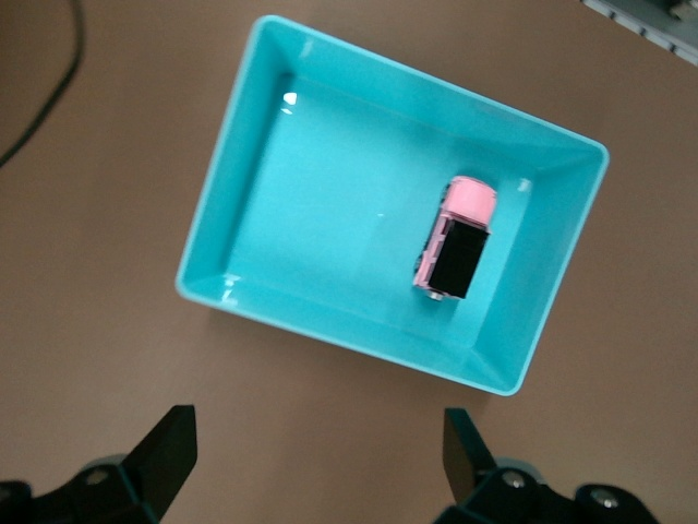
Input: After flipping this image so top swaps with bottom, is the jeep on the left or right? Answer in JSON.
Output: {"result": "right"}
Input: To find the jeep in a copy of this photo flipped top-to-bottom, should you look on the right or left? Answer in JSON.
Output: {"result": "right"}
